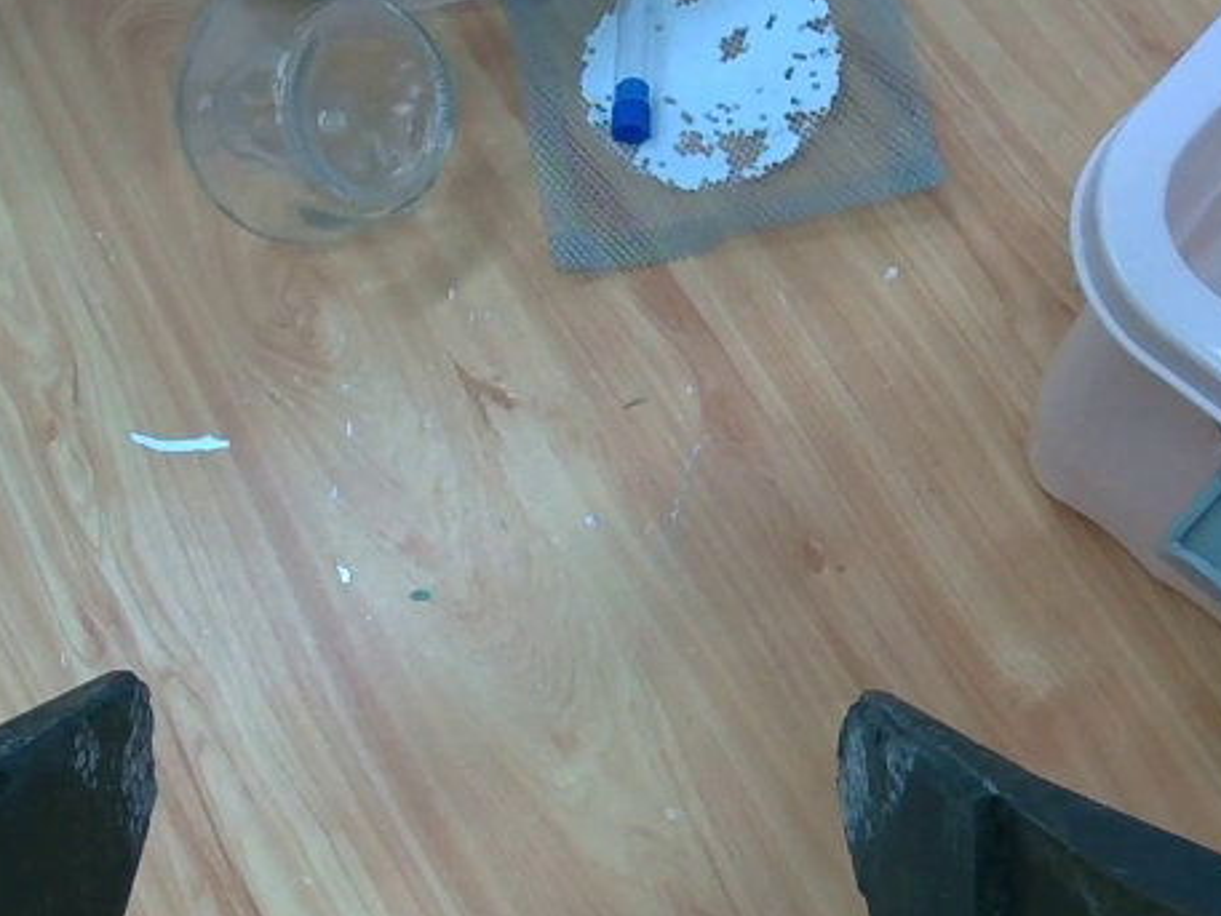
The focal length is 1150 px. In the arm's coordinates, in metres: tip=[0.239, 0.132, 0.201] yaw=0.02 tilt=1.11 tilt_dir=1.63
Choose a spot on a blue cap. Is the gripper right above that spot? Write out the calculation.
Blue cap: at (631, 97)
Where the gripper would land: (573, 783)
Offset right in the image ≈ 0.021 m
Offset up in the image ≈ 0.213 m
Image right, in the arm's axes = (cos(yaw), sin(yaw)) = (cos(0.02), sin(0.02)) = (1.000, 0.020)
Image up, in the arm's axes = (-sin(yaw), cos(yaw)) = (-0.020, 1.000)
Move = offset right × image right + offset up × image up = 0.021 × (1.000, 0.020) + 0.213 × (-0.020, 1.000) = (0.017, 0.213) m
Goal = tip + move = (0.239, 0.132) + (0.017, 0.213) = (0.256, 0.345) m
Length of the move = √(0.017² + 0.213²) = 0.214 m
Lined up (within 0.02 m)? 0.214 ≥ 0.02, so no
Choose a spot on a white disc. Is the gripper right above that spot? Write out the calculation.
White disc: at (744, 62)
Where the gripper would land: (573, 783)
Offset right in the image ≈ 0.058 m
Offset up in the image ≈ 0.229 m
Image right, in the arm's axes = (cos(yaw), sin(yaw)) = (cos(0.02), sin(0.02)) = (1.000, 0.020)
Image up, in the arm's axes = (-sin(yaw), cos(yaw)) = (-0.020, 1.000)
Move = offset right × image right + offset up × image up = 0.058 × (1.000, 0.020) + 0.229 × (-0.020, 1.000) = (0.053, 0.230) m
Goal = tip + move = (0.239, 0.132) + (0.053, 0.230) = (0.292, 0.362) m
Length of the move = √(0.053² + 0.230²) = 0.236 m
Lined up (within 0.02 m)? 0.236 ≥ 0.02, so no
